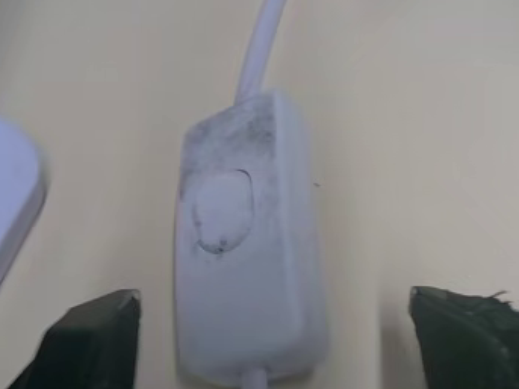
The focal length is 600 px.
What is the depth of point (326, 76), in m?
0.15
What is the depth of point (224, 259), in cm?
10.5
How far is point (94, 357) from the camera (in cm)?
7.9
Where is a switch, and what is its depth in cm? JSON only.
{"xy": [247, 244], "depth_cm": 10.4}
